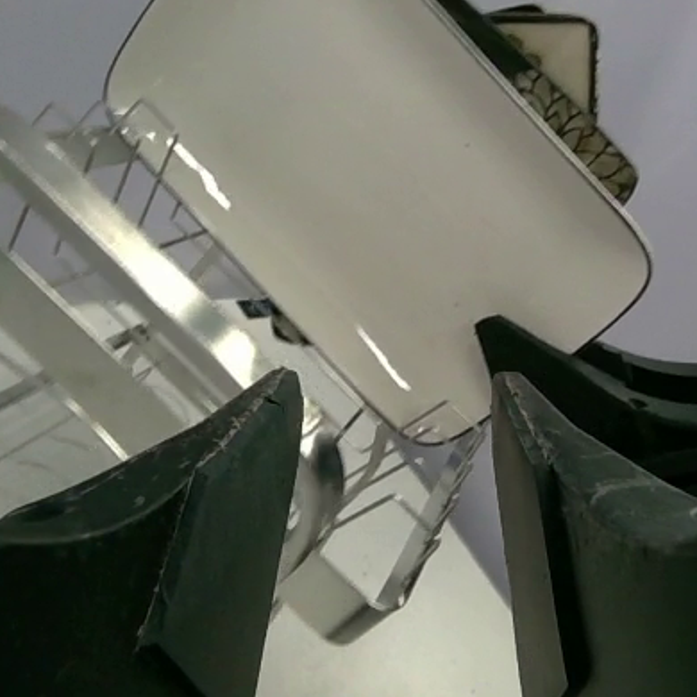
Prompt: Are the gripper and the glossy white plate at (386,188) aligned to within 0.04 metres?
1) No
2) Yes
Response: 1

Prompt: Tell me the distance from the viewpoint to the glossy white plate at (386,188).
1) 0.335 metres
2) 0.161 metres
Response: 1

